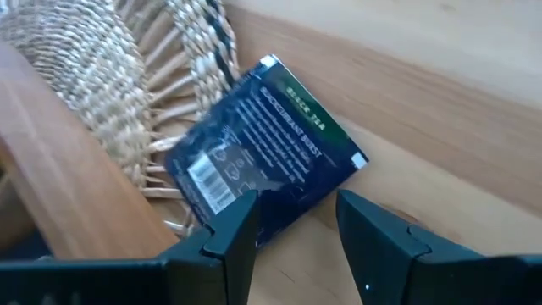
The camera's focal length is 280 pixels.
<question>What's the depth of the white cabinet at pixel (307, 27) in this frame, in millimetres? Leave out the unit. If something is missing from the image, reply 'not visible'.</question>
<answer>not visible</answer>
<question>What depth would a depth sensor at the camera report for pixel (268, 223), in millimetres? Leave out the unit.</question>
<answer>117</answer>
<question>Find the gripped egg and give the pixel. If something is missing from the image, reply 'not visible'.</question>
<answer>not visible</answer>
